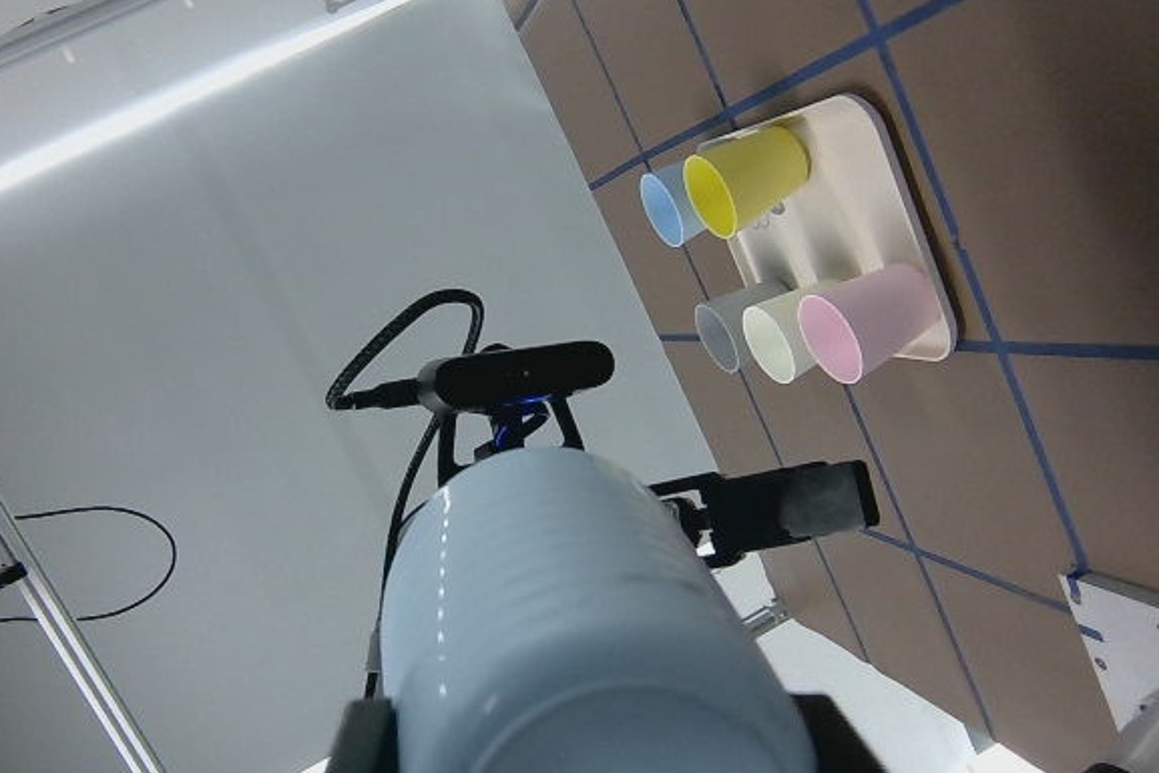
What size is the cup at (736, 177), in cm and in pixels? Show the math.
Real span: about 10.1 cm
Opposite edges: (694, 210), (793, 134)
Span in pixels = sqrt((793 - 694)^2 + (210 - 134)^2) = 125 px
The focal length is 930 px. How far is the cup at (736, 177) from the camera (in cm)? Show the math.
Distance = focal length * real span / span in pixels = 930 * 10.1 / 125 = 75.1 cm
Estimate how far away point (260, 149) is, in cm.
228.0
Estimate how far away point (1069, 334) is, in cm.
60.7
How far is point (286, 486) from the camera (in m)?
2.36
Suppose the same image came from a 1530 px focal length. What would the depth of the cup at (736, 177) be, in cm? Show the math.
Distance = focal length * real span / span in pixels = 1530 * 10.1 / 125 = 123.6 cm
